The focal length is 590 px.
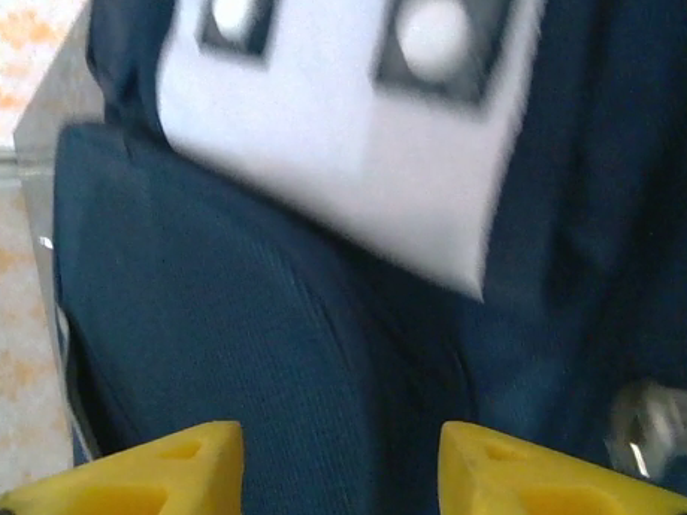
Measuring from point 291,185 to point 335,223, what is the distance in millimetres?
15

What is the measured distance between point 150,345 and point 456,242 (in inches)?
4.72

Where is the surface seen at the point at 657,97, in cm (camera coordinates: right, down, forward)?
(4.8, -2.4, 8.7)

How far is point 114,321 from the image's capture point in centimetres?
21.4

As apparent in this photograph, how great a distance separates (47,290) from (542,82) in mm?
698

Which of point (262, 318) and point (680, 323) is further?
point (262, 318)

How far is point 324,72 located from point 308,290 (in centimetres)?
4.6

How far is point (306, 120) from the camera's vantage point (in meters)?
0.128

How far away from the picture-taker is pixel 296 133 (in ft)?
0.429

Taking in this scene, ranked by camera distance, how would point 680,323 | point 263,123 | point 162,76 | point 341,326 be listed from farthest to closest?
point 162,76 > point 263,123 > point 341,326 > point 680,323

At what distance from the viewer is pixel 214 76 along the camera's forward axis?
14.7cm

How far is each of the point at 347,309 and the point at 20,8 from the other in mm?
490

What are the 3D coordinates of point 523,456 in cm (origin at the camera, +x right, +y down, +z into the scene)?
(2.4, 2.7, 7.9)

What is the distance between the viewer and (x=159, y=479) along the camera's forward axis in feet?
0.239

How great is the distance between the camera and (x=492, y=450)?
0.267ft

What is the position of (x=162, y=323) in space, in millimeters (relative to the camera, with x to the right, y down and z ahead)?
(-55, 20, 179)

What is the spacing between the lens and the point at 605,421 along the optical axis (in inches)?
4.05

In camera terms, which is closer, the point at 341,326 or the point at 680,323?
the point at 680,323

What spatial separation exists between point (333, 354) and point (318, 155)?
43mm

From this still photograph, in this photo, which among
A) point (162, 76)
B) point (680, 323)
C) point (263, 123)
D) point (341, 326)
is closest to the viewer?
point (680, 323)

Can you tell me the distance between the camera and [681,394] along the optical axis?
0.094 meters

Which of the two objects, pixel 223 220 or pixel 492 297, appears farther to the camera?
pixel 223 220

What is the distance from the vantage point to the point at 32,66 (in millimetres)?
556
